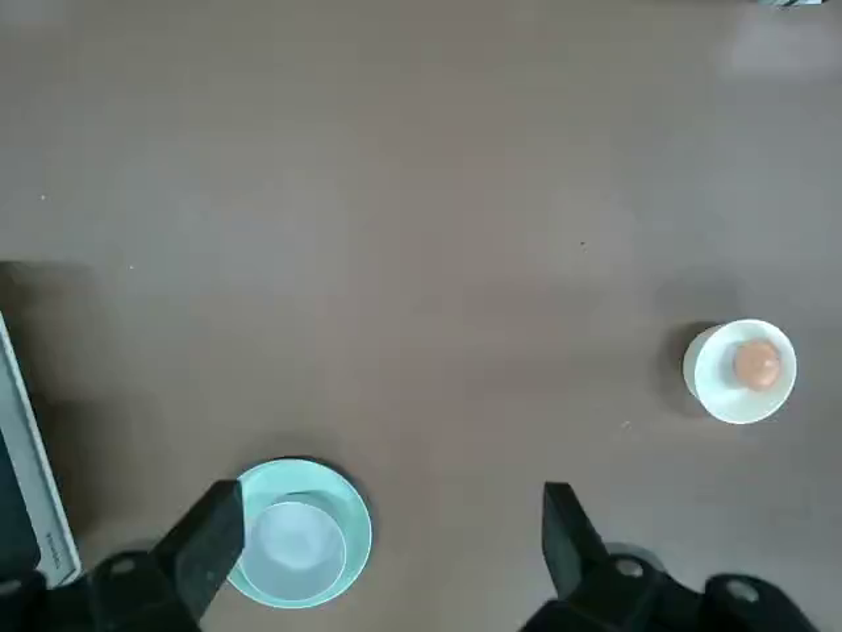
Is it false that the brown egg at pixel (758, 356) is smaller than the white bowl at pixel (732, 402) in real life? Return JSON.
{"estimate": "no"}
To get the white bowl at pixel (732, 402) out of the picture by the shortest sideways route, do I slide it right or left? Return JSON.
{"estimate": "right"}
Would turning the camera left swing it away from or toward the brown egg at pixel (758, 356)? Return JSON.
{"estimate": "away from"}
Would taping a card over the left half of the image leave the brown egg at pixel (758, 356) mostly uncovered? Return JSON.
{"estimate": "yes"}
